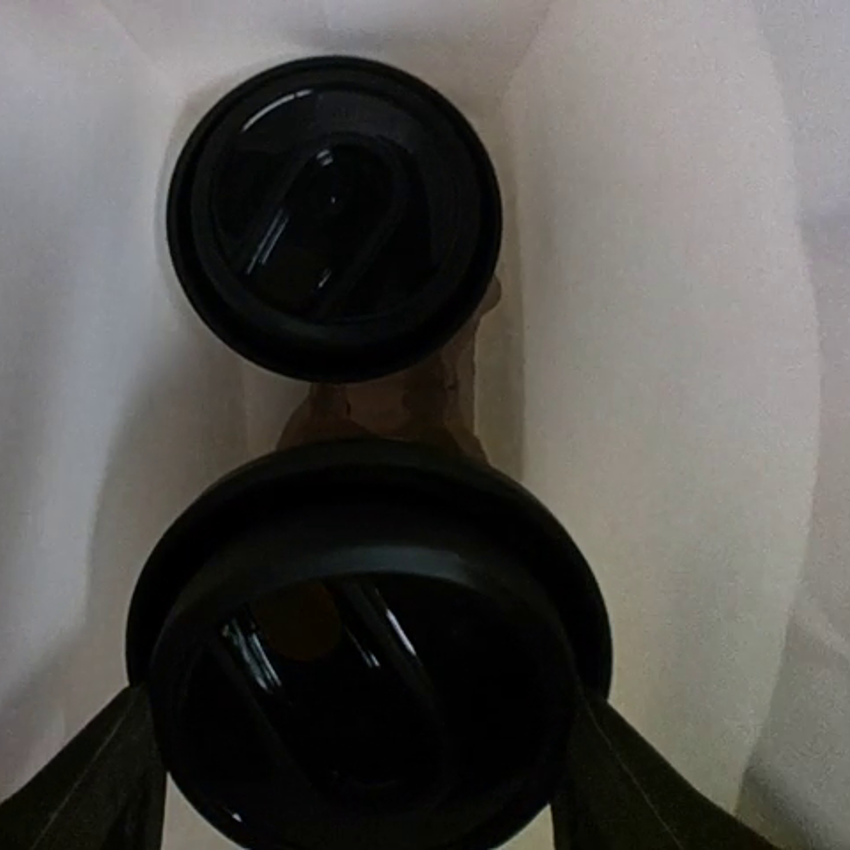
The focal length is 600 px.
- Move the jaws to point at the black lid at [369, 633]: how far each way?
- It needs 0.2 cm to the right and 2.1 cm up.
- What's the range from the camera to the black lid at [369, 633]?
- Roughly 8.6 cm.
